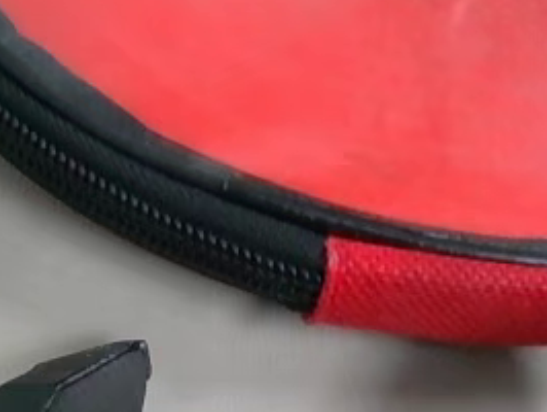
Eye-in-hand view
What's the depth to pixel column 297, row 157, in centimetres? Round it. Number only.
12
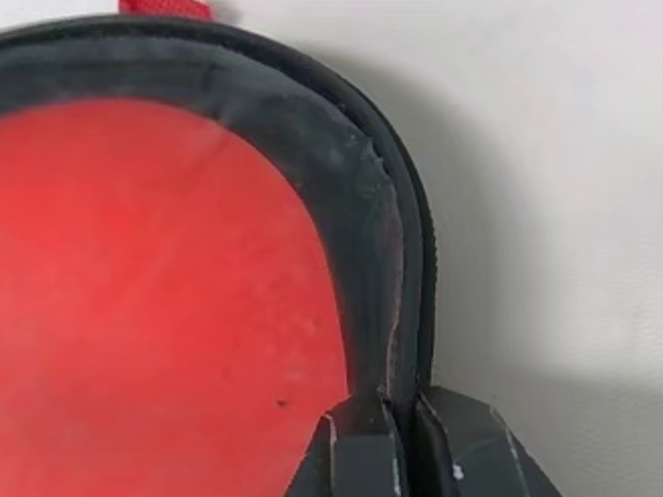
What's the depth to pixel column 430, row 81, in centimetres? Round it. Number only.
15
